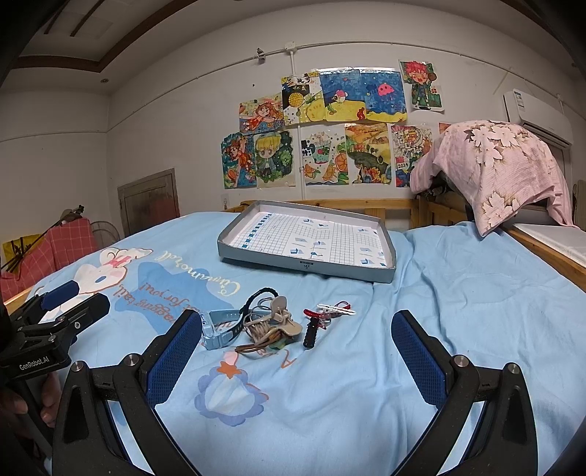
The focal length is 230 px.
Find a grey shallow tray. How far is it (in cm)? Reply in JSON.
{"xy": [375, 275], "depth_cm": 38.0}
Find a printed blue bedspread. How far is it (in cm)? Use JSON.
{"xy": [338, 407], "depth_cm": 15.4}
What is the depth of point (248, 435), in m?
0.12
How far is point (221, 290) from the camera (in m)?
0.37
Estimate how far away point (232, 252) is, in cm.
42.4
